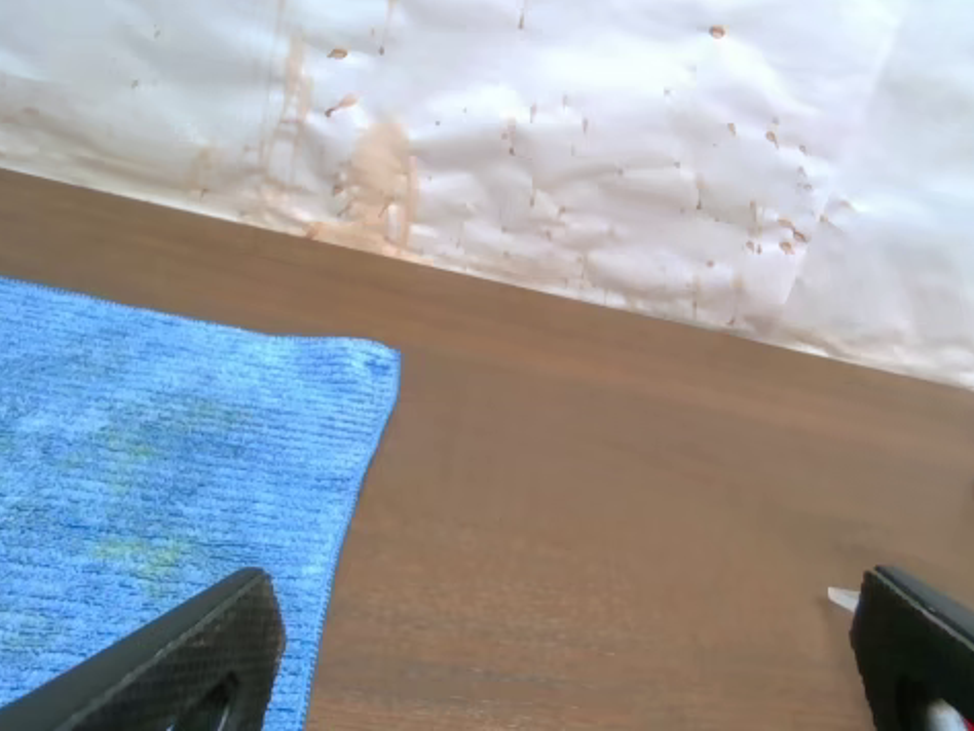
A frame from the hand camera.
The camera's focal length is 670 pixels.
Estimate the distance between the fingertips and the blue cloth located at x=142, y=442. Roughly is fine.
0.31 m
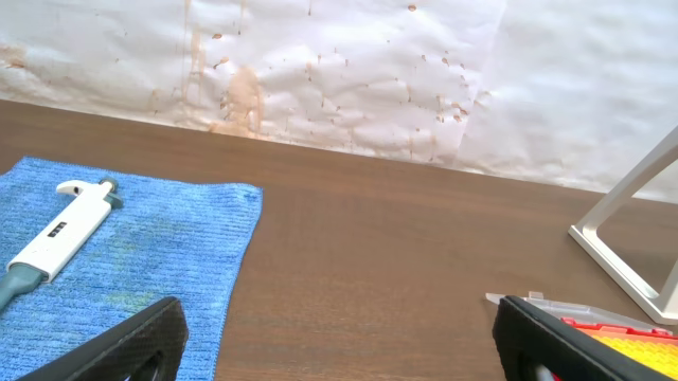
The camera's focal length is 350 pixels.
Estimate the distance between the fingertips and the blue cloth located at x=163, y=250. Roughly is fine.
0.29 m
